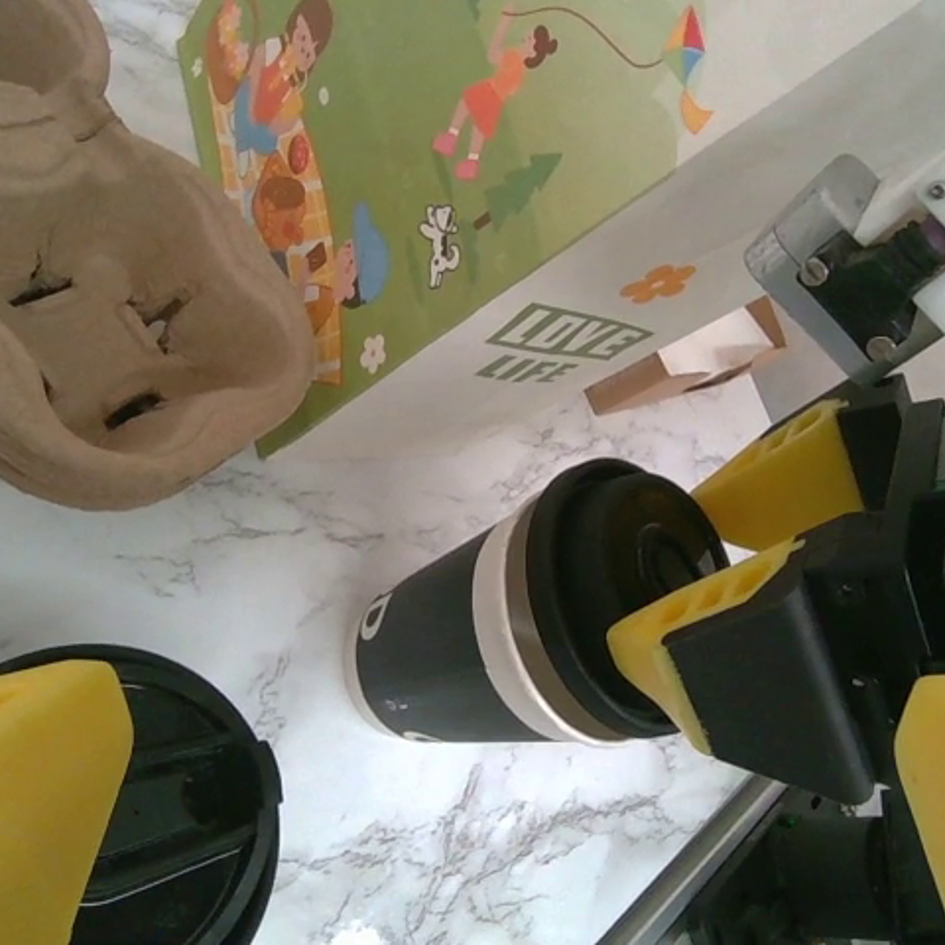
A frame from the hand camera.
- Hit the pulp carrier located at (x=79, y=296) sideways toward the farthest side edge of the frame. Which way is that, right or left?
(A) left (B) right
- B
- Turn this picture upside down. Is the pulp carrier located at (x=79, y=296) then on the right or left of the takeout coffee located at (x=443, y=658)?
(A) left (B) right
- B
